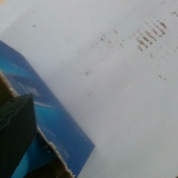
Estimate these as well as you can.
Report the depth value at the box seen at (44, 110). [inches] The depth is 9.5 inches.
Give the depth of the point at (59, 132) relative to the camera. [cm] Depth: 23.0 centimeters.
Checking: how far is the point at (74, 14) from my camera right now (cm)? Looks like 37.6 centimeters.
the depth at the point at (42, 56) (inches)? It's about 14.7 inches away.
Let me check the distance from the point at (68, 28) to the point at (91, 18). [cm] Estimated: 5.2 centimeters.
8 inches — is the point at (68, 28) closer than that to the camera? No
